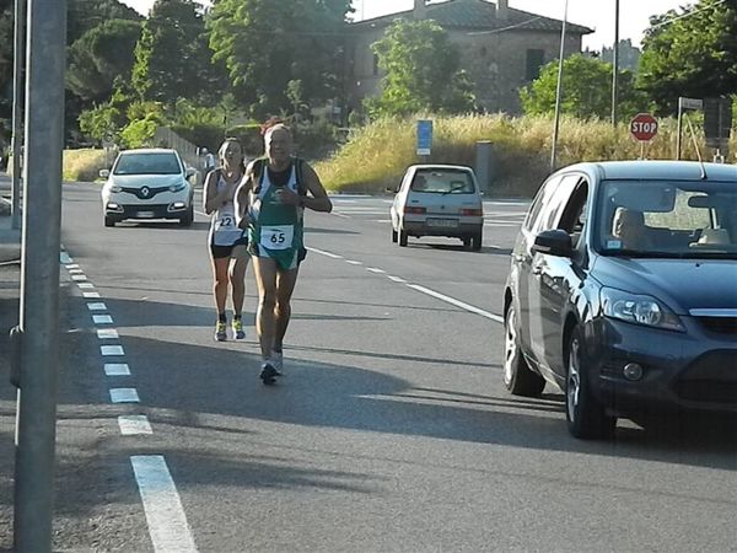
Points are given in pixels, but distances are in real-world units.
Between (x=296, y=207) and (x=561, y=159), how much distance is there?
53.8 metres

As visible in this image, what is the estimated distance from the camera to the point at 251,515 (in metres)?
7.39

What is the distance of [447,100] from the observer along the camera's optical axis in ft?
258

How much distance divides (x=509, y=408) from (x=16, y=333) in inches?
235

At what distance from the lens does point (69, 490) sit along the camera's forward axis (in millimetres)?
7863

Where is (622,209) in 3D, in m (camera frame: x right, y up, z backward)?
(1.55, 0.41, -9.99)

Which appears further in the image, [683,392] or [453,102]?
[453,102]

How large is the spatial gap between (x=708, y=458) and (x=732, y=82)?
6394 centimetres

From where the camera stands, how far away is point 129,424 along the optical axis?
385 inches

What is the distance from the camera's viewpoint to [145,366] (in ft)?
40.8

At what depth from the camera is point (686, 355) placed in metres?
8.82

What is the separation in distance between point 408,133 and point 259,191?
5544 cm

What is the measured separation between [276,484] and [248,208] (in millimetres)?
4374

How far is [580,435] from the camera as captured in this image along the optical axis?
944 centimetres

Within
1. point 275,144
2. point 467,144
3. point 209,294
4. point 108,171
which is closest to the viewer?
point 275,144

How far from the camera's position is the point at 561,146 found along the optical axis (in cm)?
6488

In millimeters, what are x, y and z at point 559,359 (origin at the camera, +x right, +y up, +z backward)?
(1156, -502, -9867)

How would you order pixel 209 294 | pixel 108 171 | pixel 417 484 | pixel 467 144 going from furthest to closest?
1. pixel 467 144
2. pixel 108 171
3. pixel 209 294
4. pixel 417 484

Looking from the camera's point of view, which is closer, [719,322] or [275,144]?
[719,322]

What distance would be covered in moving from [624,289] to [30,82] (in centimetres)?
490

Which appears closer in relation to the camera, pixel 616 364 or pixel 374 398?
pixel 616 364

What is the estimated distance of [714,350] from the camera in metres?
8.80

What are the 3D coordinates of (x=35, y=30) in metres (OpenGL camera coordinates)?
(-1.00, 0.74, -4.88)
